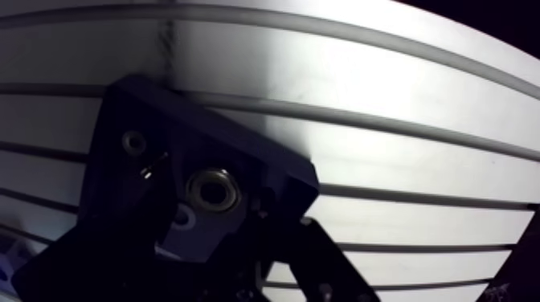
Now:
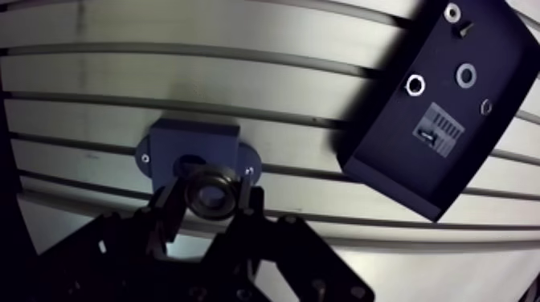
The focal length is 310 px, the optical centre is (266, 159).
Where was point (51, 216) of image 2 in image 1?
out of view
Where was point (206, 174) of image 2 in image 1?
moved
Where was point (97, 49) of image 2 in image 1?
out of view
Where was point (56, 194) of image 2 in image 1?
out of view
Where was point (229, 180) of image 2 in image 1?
moved
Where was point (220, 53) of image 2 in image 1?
out of view
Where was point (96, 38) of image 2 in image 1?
out of view
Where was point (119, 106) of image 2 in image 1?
out of view
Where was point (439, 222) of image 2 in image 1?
out of view
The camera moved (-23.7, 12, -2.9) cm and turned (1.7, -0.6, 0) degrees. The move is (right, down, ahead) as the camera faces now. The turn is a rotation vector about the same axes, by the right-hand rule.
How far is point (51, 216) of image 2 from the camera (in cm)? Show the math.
Match in image 1: out of view, so can't triangulate
Depth by eye: about 30.2 cm
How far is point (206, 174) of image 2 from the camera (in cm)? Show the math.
Match in image 1: it moved, so can't triangulate
Depth by eye: about 16.8 cm
